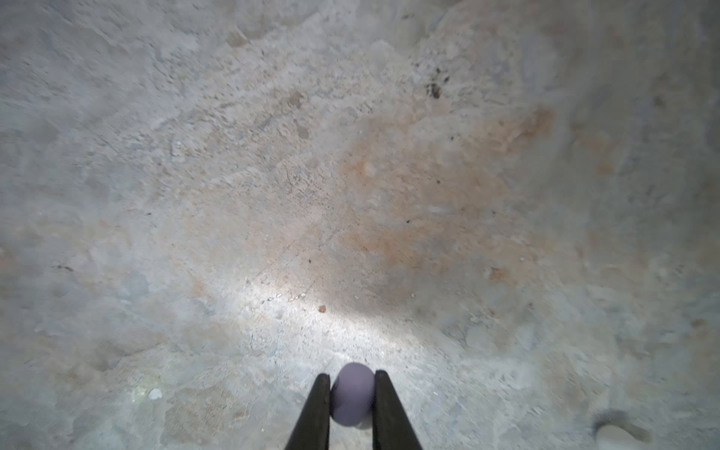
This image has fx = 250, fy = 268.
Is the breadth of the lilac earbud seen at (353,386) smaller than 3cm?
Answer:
yes
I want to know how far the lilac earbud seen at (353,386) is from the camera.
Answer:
8.2cm
